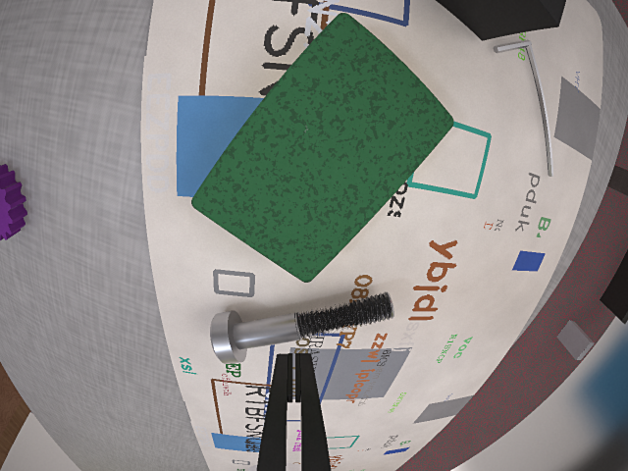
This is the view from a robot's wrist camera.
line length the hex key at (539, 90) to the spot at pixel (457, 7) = 0.073 metres
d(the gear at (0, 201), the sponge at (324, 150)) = 0.203 metres
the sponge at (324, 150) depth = 0.098 metres
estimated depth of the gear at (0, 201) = 0.095 metres
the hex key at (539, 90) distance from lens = 0.113 metres
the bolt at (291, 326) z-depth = 0.140 metres
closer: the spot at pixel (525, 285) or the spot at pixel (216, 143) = the spot at pixel (216, 143)
